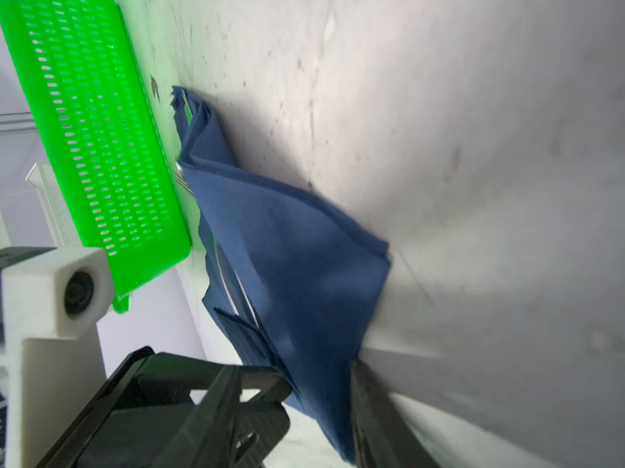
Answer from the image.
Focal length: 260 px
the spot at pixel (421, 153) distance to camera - 5.6 cm.
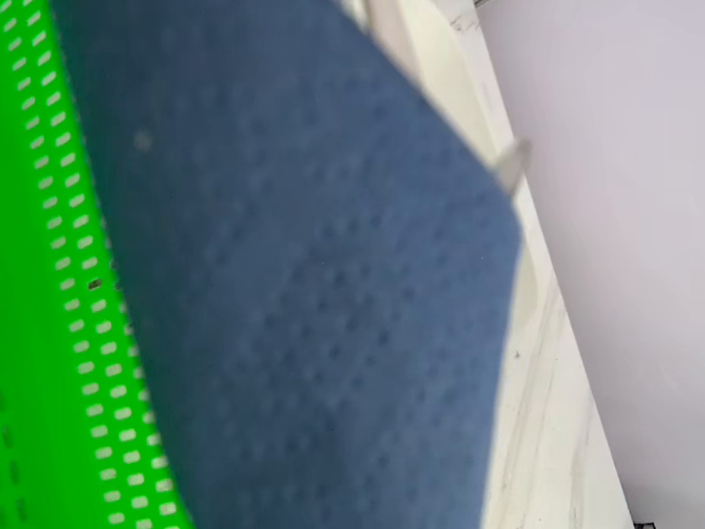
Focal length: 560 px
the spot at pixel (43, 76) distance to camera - 21.0 cm.
